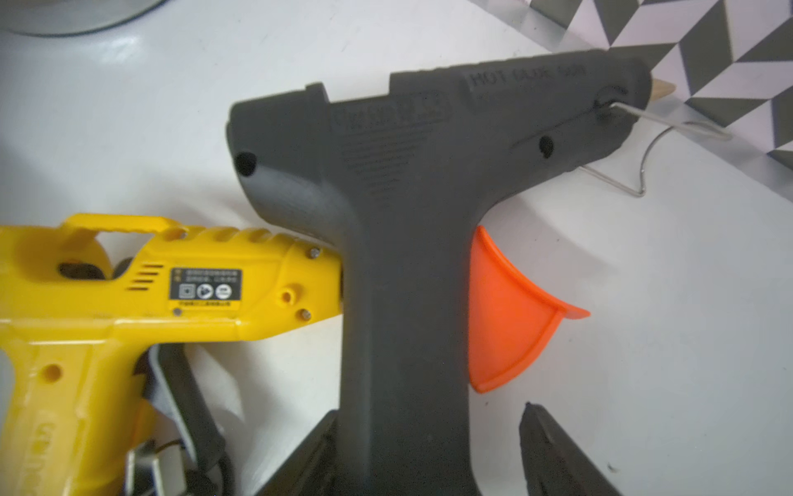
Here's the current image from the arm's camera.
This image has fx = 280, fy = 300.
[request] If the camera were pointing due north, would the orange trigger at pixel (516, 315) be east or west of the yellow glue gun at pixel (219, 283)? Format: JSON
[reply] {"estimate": "east"}
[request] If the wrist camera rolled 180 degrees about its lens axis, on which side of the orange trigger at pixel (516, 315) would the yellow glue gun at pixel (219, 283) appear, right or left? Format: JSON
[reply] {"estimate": "right"}
